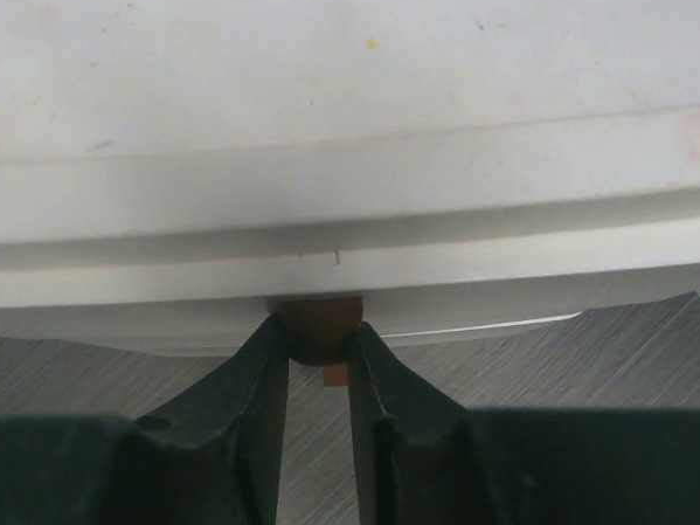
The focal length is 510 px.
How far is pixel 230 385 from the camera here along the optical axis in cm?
9.2

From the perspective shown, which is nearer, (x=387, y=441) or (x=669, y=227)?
(x=387, y=441)

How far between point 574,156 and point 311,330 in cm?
7.6

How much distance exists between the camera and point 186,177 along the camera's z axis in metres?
0.091

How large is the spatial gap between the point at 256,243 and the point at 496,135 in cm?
4.9

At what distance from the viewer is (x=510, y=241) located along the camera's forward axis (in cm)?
10.4

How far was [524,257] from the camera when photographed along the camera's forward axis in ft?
0.342

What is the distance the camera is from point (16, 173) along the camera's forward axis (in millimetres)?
93

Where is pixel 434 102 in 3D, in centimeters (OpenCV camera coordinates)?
(1.8, -3.4, 10.9)

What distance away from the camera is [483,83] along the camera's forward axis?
0.110 metres

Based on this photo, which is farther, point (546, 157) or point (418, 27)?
point (418, 27)

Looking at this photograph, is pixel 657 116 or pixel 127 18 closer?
pixel 657 116

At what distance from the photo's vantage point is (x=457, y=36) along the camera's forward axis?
112 millimetres

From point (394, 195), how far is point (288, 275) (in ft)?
0.093

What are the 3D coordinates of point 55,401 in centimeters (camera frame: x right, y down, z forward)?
(-19.3, 9.1, 31.9)

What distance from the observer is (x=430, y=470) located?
47mm

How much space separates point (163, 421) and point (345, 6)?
3.70 inches

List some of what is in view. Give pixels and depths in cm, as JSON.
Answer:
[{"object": "small brown knob", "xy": [314, 323], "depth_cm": 13.3}, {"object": "white box", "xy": [305, 124], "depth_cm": 10.9}]
